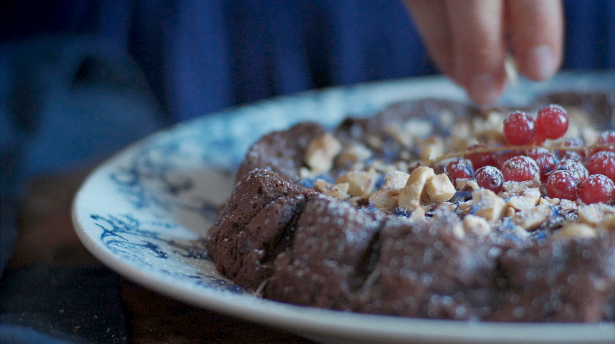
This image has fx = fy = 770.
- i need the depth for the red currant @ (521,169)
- about 19.0cm
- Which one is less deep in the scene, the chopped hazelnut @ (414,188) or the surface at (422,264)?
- the surface at (422,264)
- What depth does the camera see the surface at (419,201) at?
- about 18.1cm
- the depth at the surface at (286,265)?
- about 16.7cm
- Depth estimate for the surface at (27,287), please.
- about 19.9cm
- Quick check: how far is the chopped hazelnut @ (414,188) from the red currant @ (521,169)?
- about 2.9cm
